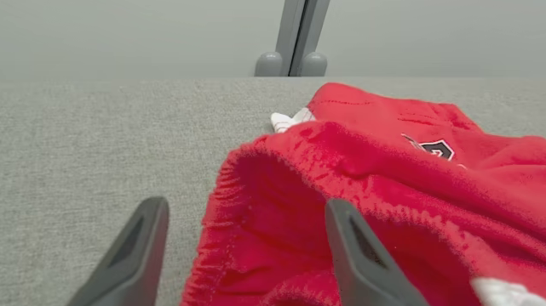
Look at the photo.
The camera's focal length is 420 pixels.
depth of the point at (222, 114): 27.3 centimetres.
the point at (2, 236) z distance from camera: 16.9 centimetres.
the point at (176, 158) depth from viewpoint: 22.7 centimetres.
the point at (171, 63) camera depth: 59.4 centimetres.
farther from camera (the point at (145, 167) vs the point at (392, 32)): The point at (392, 32).
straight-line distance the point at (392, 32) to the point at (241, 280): 59.6 centimetres.
